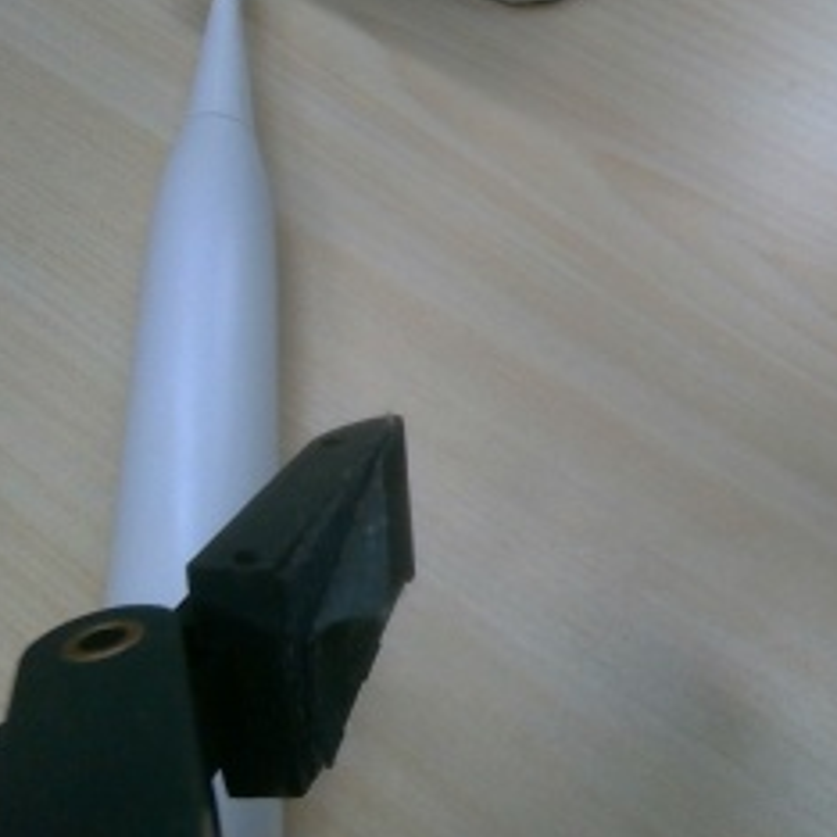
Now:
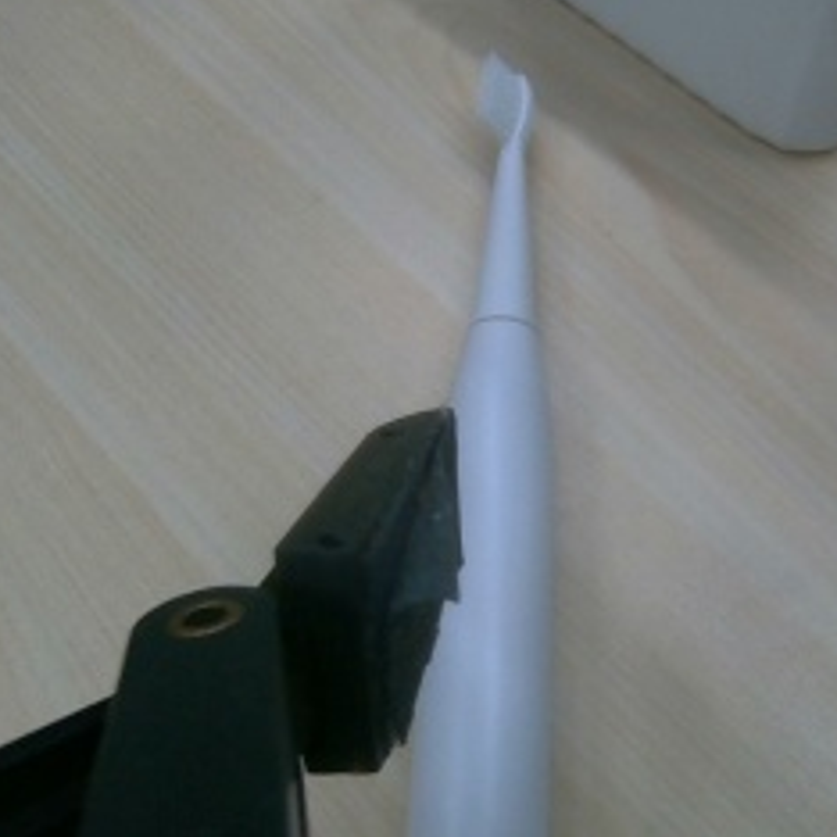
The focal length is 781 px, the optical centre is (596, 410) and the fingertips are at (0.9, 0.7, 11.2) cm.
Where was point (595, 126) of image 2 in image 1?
out of view
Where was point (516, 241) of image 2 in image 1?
[228, 53]
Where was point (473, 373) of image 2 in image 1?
[180, 170]
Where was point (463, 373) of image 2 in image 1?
[168, 171]
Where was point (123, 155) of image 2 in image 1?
out of view
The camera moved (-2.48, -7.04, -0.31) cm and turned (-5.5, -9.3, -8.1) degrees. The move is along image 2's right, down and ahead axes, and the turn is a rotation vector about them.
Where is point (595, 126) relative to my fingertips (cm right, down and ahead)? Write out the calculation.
Same point in image 1: out of view, so can't triangulate
Depth by eye ≈ 22.6 cm
Right of the camera = (x − centre x) × depth ÷ focal length = (595 − 596) × 22.6 ÷ 781 = 0.0 cm
Down from the camera = (y − centre y) × depth ÷ focal length = (126 − 410) × 22.6 ÷ 781 = -8.2 cm
Offset = (right, down, depth) − fingertips = (0.0, -8.2, 22.6) − (0.9, 0.7, 11.2) = (-0.9, -8.9, 11.4) cm
Would the fingertips close on that exact spot? no
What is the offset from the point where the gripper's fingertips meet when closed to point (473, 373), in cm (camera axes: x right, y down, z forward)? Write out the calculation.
Same point in image 1: (180, 170)
Lens distortion: small
Corrected for the turn = (180, 170) rotated by (5.5, 9.3, 8.1) degrees = (360, 58)
Parallax in y = 58 − 373 = -315 px
Pixels from centre = 58 − 410 = -352 px
Depth = (focal length × move down − pixels from centre × move ahead) ÷ parallax = (781 × (-7.04) − (-352) × (-0.31)) ÷ (-315) = (-5498.24 − 109.12) ÷ (-315) = -5607.36 ÷ (-315) = 17.8 cm
Right of the camera = (x − centre x) × depth ÷ focal length = (473 − 596) × 17.8 ÷ 781 = -2.8 cm
Down from the camera = (y − centre y) × depth ÷ focal length = (373 − 410) × 17.8 ÷ 781 = -0.8 cm
Offset = (right, down, depth) − fingertips = (-2.8, -0.8, 17.8) − (0.9, 0.7, 11.2) = (-3.7, -1.5, 6.6) cm
Would the fingertips close on that exact spot? no
